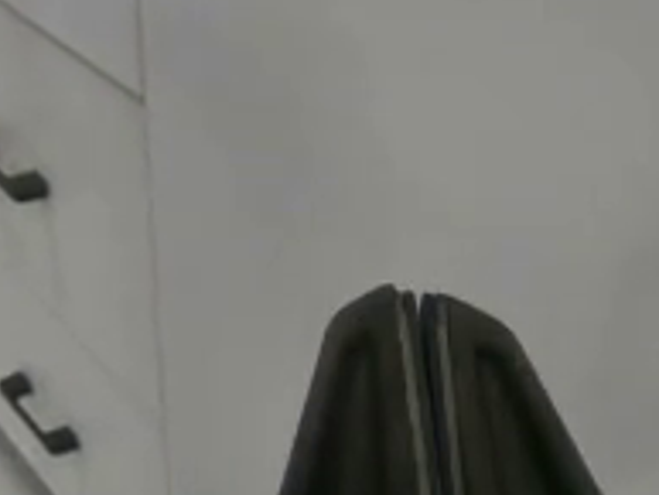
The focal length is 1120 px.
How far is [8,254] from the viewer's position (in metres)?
0.835

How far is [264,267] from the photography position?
531 mm

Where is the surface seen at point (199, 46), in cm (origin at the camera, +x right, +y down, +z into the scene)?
(-6.0, -9.1, 52.0)

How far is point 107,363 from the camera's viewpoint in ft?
2.425

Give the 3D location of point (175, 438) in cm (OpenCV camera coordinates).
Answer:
(-9.5, 11.8, 68.0)

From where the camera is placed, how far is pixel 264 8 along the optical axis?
0.469m

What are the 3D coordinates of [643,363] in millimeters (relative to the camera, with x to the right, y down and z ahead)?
(100, 37, 355)

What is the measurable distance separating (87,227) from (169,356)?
10.4 centimetres

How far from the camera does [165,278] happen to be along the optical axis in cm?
62.4

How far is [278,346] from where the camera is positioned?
54.1 cm

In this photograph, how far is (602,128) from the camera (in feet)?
1.125

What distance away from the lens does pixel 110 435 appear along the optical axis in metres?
0.776

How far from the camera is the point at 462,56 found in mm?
383
